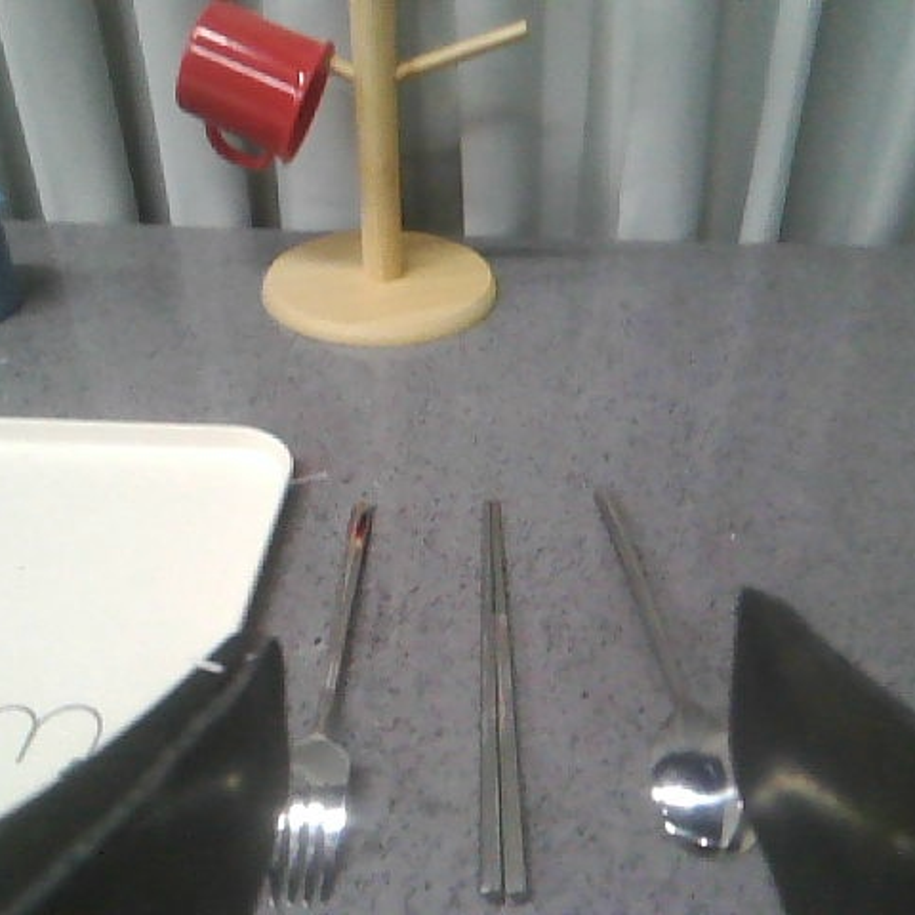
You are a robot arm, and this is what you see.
For alignment with the tray seen at column 65, row 553, what lateral step should the arm take?
The off-center distance of the tray seen at column 65, row 553 from the gripper centerline is 0.184 meters left.
lateral/vertical alignment correction for the chopsticks seen at column 498, row 708
Aiming the tool tip at the chopsticks seen at column 498, row 708 without moving forward requires 0.003 meters left and 0.140 meters down.
How far away along the pointing direction is the spoon seen at column 664, row 668 from the gripper fingertips?
Along the tool axis, the spoon seen at column 664, row 668 sits beyond the tool tip by 0.204 meters.
In the direction the gripper is pointing, how far off is the tray seen at column 65, row 553?
Measured along the approach axis, the fingertips are short of the tray seen at column 65, row 553 by 0.253 meters.
Give the lateral move that would center the gripper on the spoon seen at column 664, row 668.
Measured left/right from the fingertips, the spoon seen at column 664, row 668 sits 0.059 meters right.
if the hand moves 0.2 meters straight ahead, does it still fall short of the fork seen at column 321, row 771
No
teleop check: sideways distance from claw to the fork seen at column 321, row 771?
The left/right gap between the gripper fingers and the fork seen at column 321, row 771 measures 0.061 meters left.
To aim straight at the fork seen at column 321, row 771, how far up or down in the gripper's frame should the gripper travel?
In the tool frame, the up-or-down offset from the tool line to the fork seen at column 321, row 771 is 0.141 meters down.
